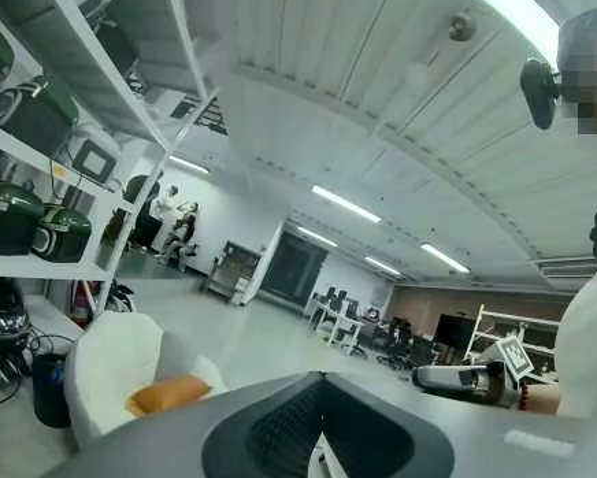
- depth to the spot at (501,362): 0.17 m.
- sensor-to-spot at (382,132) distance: 2.02 m.
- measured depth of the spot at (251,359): 2.30 m.
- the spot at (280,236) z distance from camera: 5.73 m.
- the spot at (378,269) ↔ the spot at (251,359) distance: 4.28 m.
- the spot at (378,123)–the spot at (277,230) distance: 3.57 m.
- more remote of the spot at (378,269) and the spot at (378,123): The spot at (378,269).
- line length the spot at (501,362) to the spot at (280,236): 5.62 m.
